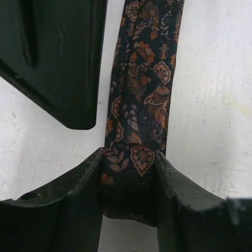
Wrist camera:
1. How far ahead, along the approach direction, is the fabric near (139, 94) from the gripper fingers (cm)?
About 3.9 cm.
2. sideways move needed to align with the fabric near (139, 94) (cm)?
0.6 cm right.
